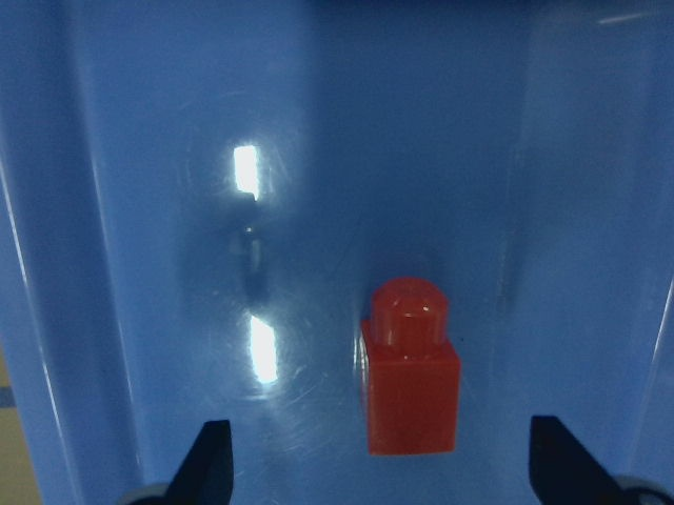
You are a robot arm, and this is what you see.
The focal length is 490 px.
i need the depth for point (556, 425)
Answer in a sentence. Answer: In camera coordinates, point (556, 425) has a depth of 135 mm.
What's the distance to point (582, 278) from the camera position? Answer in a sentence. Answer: Point (582, 278) lies at roughly 189 mm from the camera.
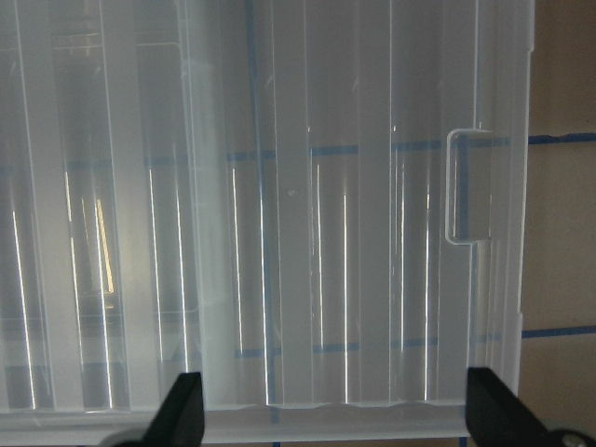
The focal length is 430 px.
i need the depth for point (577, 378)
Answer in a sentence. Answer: In camera coordinates, point (577, 378) has a depth of 551 mm.
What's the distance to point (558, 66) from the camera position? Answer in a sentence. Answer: Point (558, 66) lies at roughly 498 mm from the camera.
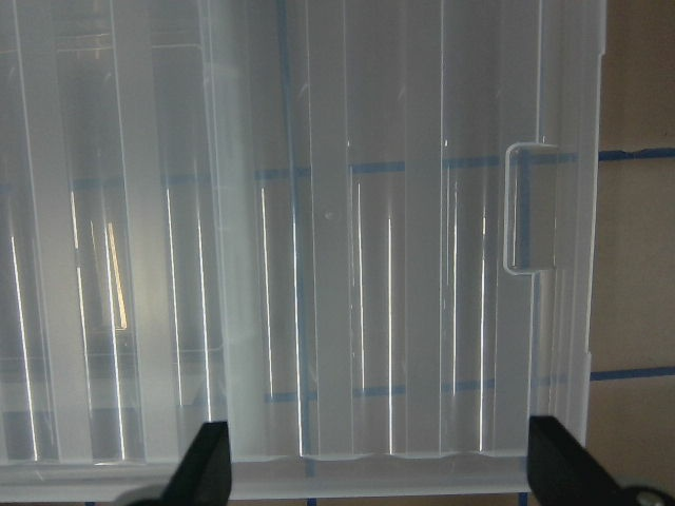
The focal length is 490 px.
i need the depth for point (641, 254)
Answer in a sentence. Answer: In camera coordinates, point (641, 254) has a depth of 523 mm.
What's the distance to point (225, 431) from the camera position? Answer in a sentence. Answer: Point (225, 431) lies at roughly 140 mm from the camera.
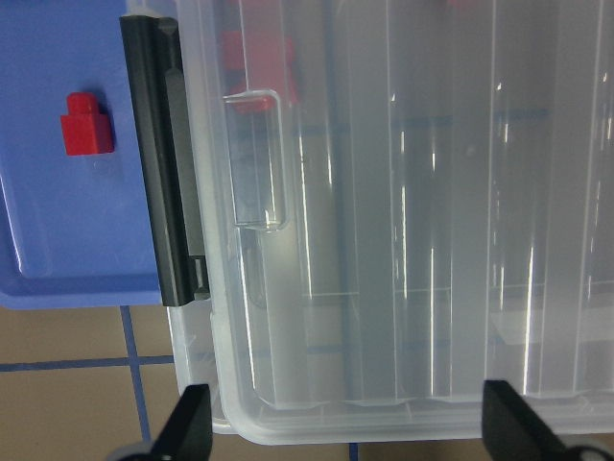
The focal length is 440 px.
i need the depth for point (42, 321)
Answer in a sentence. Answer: In camera coordinates, point (42, 321) has a depth of 485 mm.
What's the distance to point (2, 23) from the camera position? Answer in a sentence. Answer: Point (2, 23) lies at roughly 415 mm from the camera.
